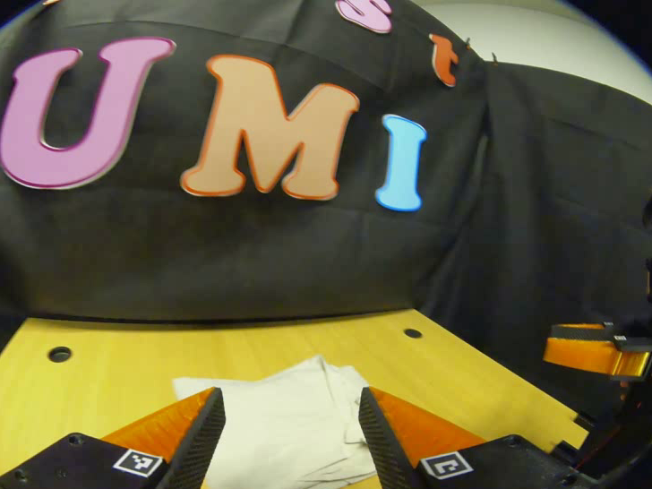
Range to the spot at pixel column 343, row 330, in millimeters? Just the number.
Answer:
672
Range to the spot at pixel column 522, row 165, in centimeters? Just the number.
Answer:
69.7
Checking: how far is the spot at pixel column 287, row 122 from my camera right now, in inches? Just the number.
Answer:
18.6
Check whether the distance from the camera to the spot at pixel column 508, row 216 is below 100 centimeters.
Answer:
yes
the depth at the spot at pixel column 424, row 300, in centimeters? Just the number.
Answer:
84.1
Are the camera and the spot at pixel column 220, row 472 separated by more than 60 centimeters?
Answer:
no
